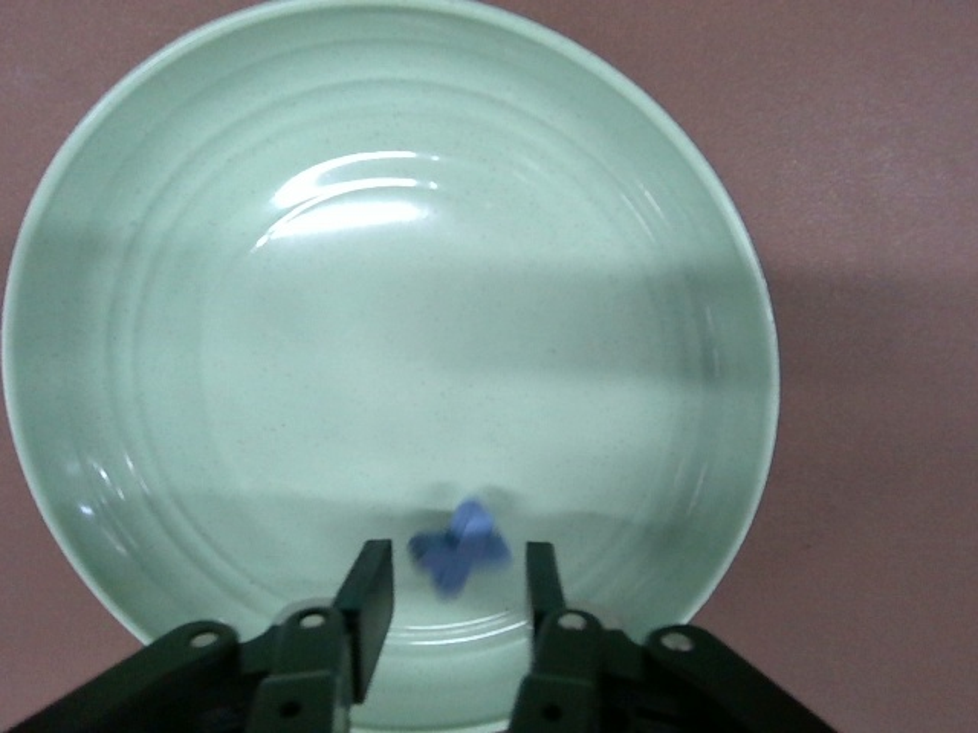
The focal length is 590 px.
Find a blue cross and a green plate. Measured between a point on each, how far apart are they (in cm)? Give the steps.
Blue cross: pixel (469, 545), depth ~ 17.8 cm
Green plate: pixel (372, 263), depth ~ 16.6 cm
Difference in the image plane ~ 8.7 cm
Depth difference = 17.8 - 16.6 = 1.2 cm
Straight-line distance = sqrt(difference in the image plane**2 + depth difference**2) = sqrt(8.7**2 + 1.2**2) = 8.8 cm
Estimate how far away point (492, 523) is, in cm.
18.0
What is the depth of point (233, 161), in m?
0.159
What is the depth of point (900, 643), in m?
0.197
